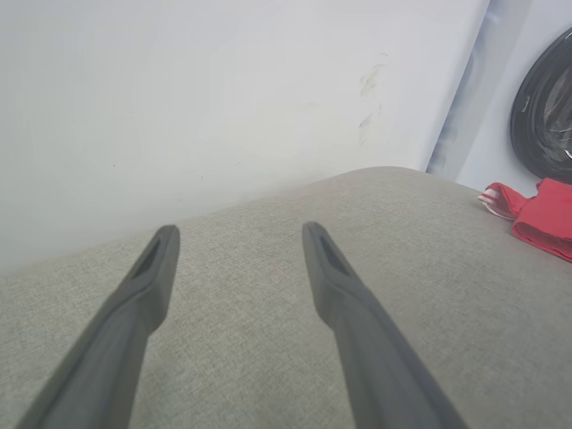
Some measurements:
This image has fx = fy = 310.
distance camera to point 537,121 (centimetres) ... 94.7
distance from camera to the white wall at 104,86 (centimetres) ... 32.8
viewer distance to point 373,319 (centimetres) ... 7.2
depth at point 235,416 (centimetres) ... 14.0
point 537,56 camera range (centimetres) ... 86.7
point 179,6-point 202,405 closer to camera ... point 202,405
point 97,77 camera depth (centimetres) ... 32.0
